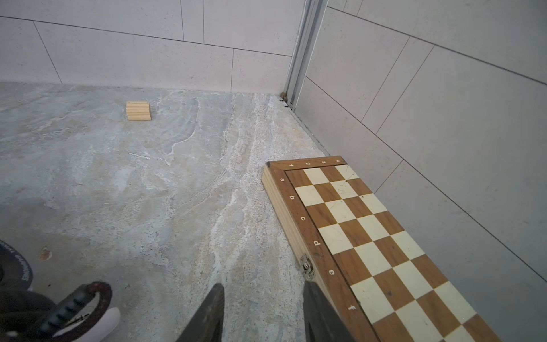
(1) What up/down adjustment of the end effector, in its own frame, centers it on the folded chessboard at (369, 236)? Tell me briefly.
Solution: It's 4.5 centimeters down in the gripper's frame.
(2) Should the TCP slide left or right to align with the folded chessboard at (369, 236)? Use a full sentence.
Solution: To reach the folded chessboard at (369, 236), the hand has to go right.
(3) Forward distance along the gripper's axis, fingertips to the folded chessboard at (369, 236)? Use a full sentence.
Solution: The forward distance from the fingertips along the gripper's axis to the folded chessboard at (369, 236) is 8.8 centimeters.
